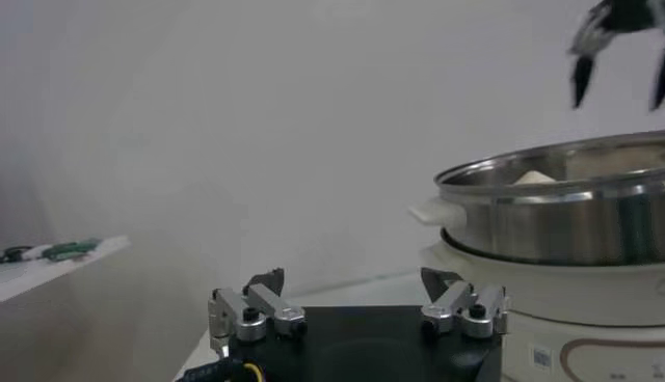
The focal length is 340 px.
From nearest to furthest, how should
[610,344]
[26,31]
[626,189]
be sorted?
1. [626,189]
2. [610,344]
3. [26,31]

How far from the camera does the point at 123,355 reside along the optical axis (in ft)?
2.386

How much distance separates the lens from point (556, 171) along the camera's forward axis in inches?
19.28

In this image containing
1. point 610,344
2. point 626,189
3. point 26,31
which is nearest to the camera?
point 626,189

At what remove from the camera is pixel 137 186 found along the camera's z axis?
0.675 meters

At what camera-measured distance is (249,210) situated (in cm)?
68.3

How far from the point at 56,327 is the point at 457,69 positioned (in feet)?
3.227

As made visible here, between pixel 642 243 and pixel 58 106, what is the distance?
89.0 centimetres

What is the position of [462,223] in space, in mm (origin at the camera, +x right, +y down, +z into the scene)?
(133, 31, 358)

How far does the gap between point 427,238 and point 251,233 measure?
0.356 metres

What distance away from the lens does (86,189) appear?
676 millimetres

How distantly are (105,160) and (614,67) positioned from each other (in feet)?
3.315

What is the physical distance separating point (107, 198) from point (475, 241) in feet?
2.252

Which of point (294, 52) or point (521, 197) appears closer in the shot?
point (521, 197)

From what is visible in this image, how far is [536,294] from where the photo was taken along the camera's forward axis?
0.309 metres

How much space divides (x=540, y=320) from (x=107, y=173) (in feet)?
2.468

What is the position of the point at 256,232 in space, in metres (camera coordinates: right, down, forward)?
(-0.161, 0.076, 0.689)

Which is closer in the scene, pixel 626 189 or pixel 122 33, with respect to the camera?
pixel 626 189

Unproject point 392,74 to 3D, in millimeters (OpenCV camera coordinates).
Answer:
(108, -229, 651)

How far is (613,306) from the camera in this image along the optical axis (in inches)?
10.92

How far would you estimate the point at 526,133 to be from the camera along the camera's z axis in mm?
668

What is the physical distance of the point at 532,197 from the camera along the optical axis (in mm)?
291

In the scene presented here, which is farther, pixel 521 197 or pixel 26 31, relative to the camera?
pixel 26 31
